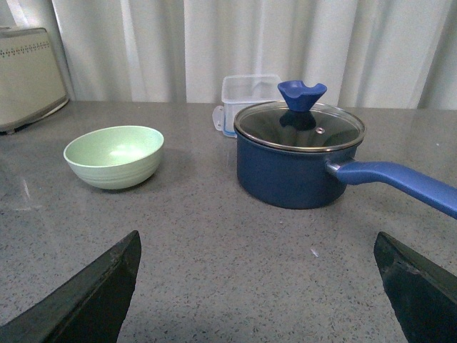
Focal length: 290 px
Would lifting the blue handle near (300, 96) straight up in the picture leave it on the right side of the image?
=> Yes.
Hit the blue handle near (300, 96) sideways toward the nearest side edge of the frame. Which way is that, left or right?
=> Right.
